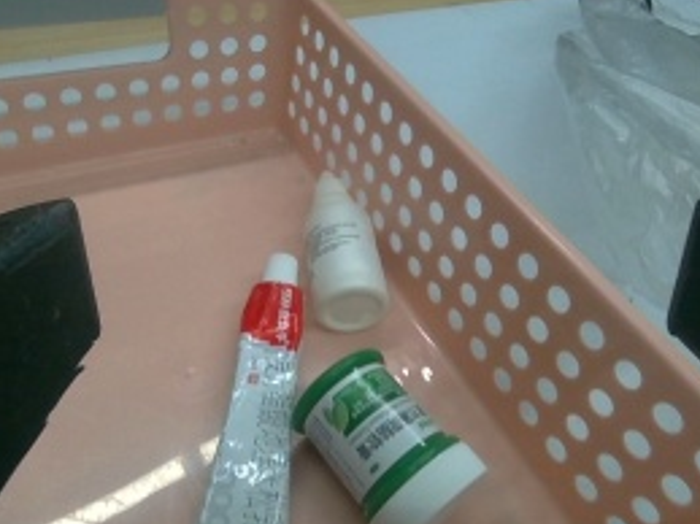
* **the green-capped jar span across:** 33 mm.
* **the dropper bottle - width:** 29 mm.
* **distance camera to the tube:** 189 mm.
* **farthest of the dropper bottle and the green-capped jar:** The dropper bottle.
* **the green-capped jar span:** 53 mm.
